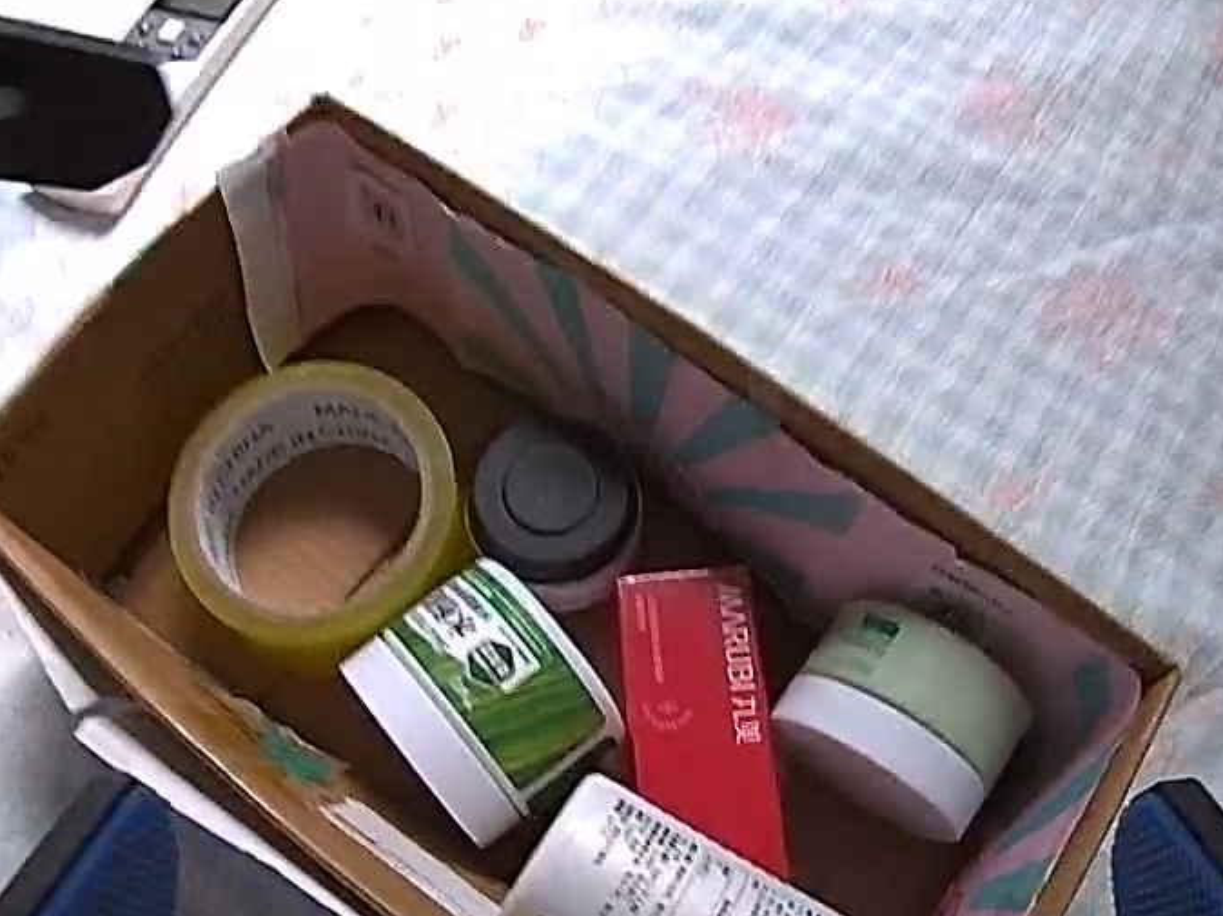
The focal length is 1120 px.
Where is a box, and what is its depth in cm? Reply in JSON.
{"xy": [338, 245], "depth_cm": 37.5}
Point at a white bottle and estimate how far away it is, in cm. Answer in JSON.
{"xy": [630, 900], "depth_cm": 24.9}
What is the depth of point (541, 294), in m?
0.334
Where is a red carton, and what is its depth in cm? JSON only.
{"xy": [701, 721], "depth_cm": 31.7}
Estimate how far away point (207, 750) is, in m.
0.253
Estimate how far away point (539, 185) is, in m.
0.440
